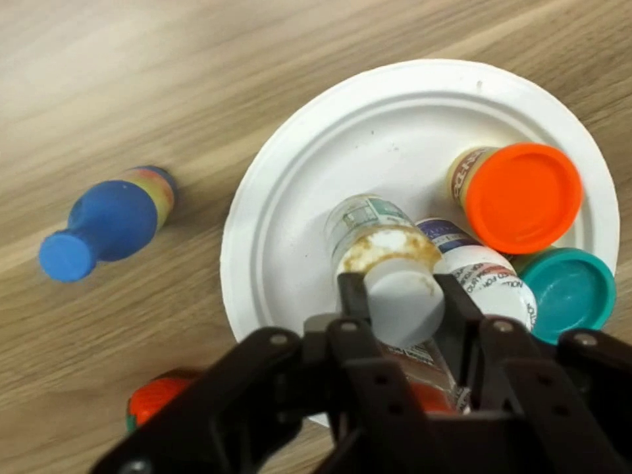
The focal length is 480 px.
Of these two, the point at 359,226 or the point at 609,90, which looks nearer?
the point at 359,226

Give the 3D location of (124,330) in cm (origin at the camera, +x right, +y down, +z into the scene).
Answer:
(-11.2, 5.5, 28.1)

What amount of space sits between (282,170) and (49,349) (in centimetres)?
17.5

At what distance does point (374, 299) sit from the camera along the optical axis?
0.15 meters

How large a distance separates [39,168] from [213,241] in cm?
9.7

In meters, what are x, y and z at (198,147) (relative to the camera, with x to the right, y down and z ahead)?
(-0.062, -0.048, 0.255)

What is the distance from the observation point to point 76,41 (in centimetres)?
23.6

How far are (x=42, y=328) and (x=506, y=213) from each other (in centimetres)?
25.9

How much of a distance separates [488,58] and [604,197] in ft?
0.32

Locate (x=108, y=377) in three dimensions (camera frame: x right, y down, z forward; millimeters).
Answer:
(-125, 85, 289)

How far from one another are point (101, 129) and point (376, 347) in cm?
19.9

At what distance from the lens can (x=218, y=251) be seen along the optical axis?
272 mm

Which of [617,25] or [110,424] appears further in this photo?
[110,424]

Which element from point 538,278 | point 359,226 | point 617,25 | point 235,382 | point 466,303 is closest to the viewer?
point 235,382

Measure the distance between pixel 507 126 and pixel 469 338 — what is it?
154 millimetres

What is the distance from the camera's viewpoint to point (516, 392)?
3.72 inches

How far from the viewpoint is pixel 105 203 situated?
18.5cm

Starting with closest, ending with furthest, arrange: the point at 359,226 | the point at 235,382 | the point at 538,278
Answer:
the point at 235,382 → the point at 359,226 → the point at 538,278

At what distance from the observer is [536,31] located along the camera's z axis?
9.92 inches

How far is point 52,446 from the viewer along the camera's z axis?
29.9cm

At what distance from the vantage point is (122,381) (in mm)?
290

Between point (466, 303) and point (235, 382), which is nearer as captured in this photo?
point (235, 382)

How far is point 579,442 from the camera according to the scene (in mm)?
79
